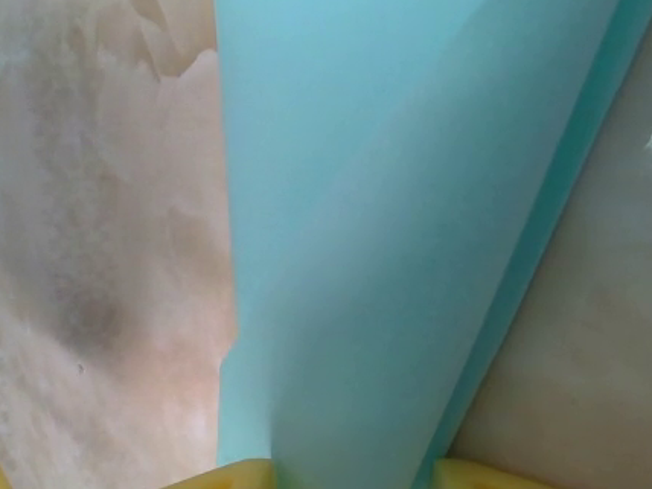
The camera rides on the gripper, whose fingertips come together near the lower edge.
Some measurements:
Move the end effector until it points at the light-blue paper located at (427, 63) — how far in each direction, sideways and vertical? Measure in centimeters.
Shift 0.9 cm right and 6.2 cm up.
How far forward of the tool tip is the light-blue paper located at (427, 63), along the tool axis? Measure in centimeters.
Still 1.4 cm.
